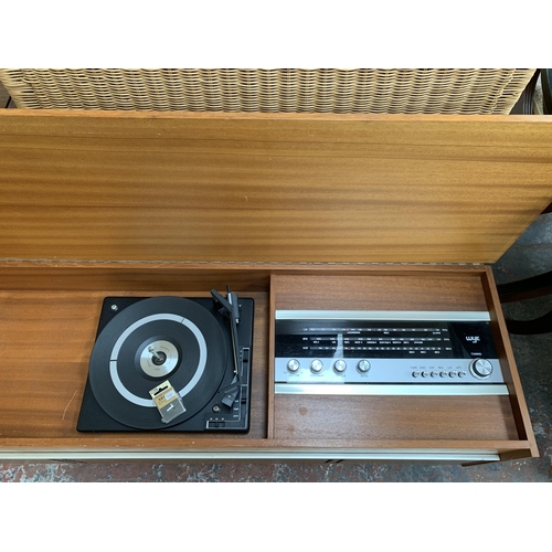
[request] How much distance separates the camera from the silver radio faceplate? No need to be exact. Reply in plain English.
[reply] Roughly 1.4 metres.
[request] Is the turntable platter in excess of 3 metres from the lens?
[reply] No.
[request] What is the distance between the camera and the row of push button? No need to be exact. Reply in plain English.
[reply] Its depth is about 1.4 metres.
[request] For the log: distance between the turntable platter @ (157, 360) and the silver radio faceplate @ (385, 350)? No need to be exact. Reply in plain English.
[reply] Around 0.5 metres, point to point.
